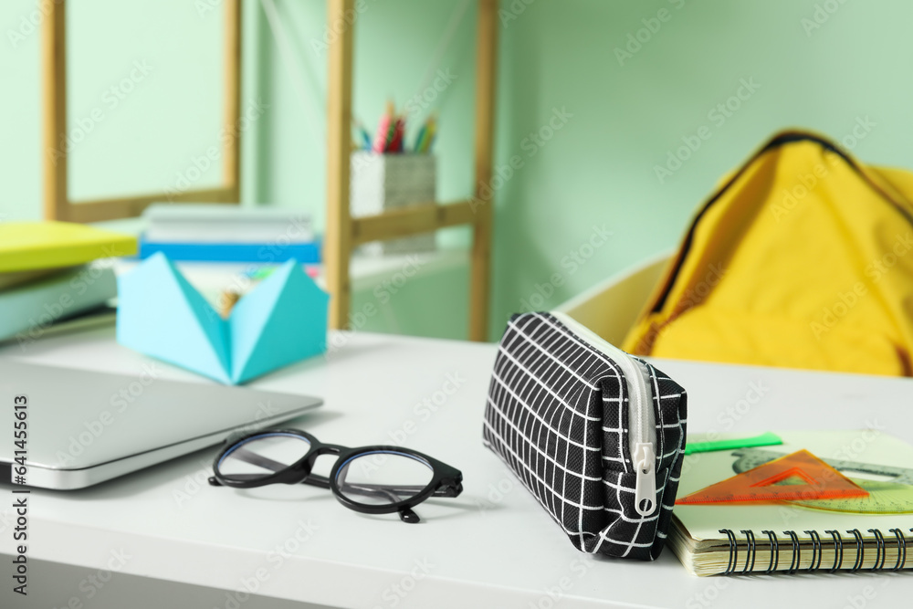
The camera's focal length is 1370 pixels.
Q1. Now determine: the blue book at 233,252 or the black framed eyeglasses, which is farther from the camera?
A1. the blue book

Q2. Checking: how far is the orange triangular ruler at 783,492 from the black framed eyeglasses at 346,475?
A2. 0.215 metres

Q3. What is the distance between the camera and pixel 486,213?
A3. 1.942 metres

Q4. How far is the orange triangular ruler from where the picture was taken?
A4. 0.666 metres

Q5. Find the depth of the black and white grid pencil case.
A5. 0.626 metres

